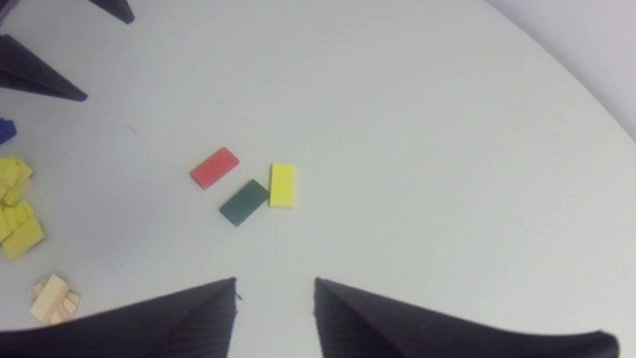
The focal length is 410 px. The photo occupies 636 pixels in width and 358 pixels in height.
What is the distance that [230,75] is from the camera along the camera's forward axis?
426mm

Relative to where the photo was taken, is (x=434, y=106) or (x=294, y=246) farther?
(x=434, y=106)

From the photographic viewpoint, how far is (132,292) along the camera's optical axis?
29.7cm

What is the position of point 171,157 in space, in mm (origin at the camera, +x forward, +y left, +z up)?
(365, 136, 20)

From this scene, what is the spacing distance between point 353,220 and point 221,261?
120mm

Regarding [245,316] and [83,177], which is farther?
[83,177]

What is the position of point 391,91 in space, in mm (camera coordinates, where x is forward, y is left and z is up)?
(446, -83, 98)

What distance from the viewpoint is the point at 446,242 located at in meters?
0.36

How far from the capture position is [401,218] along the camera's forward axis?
14.48 inches

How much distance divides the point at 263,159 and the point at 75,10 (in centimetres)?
37.0

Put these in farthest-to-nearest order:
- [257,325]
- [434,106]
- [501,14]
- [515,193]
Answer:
[501,14]
[434,106]
[515,193]
[257,325]

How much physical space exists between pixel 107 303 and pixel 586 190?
1.732 ft

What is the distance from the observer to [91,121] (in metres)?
0.37

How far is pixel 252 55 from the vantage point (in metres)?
0.45

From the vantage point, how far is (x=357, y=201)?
370 millimetres

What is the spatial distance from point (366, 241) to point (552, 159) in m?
0.27

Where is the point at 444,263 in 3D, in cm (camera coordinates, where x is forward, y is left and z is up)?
(35.1, -11.5, -7.6)

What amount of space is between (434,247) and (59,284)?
326mm

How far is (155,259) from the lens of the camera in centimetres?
31.4

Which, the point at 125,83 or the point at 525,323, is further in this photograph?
the point at 125,83

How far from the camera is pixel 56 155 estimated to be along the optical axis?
1.138 ft

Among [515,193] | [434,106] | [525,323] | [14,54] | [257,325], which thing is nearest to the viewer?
[14,54]

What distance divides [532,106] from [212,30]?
1.373 ft
